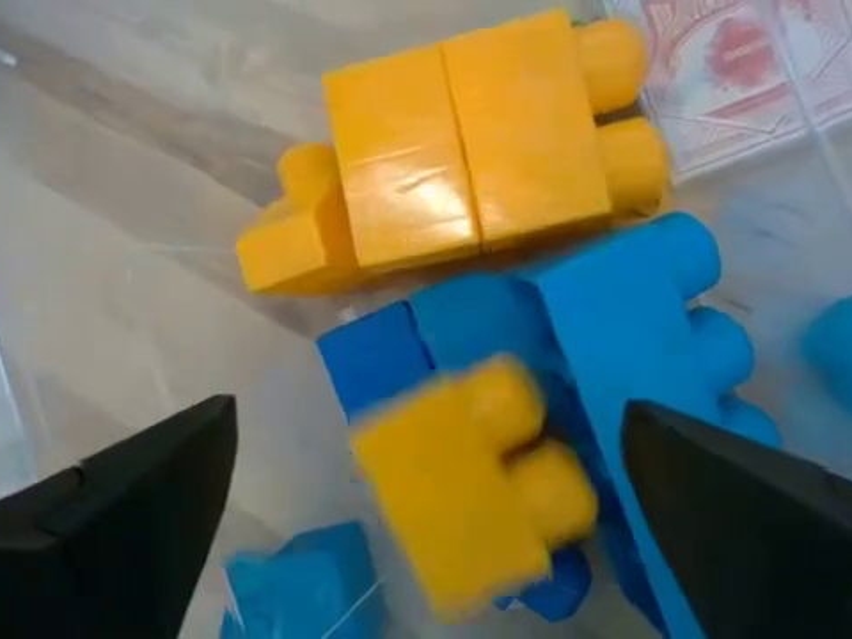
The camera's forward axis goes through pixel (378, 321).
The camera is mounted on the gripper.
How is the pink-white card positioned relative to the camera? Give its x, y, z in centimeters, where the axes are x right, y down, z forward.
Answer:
(11.4, -7.5, 19.1)
